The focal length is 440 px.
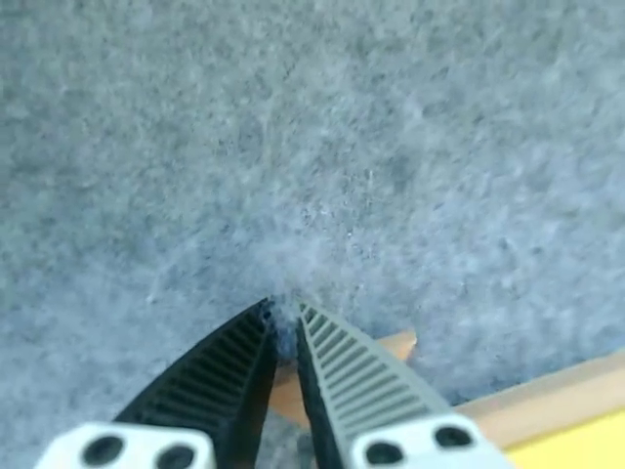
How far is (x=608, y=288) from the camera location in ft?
0.370

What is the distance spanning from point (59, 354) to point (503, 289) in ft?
0.402

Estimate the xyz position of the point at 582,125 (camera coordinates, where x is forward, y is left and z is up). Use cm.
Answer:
(10.7, -6.6, 2.7)

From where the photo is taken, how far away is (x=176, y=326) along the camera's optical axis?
0.398 ft

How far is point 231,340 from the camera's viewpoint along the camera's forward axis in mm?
104

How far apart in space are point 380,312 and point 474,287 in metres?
0.025

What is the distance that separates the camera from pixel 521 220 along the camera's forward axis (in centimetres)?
11.2

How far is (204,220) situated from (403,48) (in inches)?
2.60

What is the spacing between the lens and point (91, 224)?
118mm

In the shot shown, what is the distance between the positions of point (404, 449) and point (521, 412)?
0.050 m

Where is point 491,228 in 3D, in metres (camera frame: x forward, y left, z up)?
(0.112, -0.045, 0.002)

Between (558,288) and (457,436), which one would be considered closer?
(457,436)

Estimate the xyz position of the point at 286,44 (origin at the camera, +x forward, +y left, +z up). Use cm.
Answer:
(10.9, 0.6, 4.7)

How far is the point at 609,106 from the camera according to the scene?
10.6cm

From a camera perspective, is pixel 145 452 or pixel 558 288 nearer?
pixel 145 452

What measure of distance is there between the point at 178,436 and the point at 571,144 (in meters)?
0.108

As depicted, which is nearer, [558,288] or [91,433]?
[91,433]

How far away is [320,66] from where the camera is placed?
0.109 m

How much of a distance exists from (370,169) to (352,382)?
52 mm

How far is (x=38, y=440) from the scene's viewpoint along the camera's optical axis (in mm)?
129

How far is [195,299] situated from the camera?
0.120 m
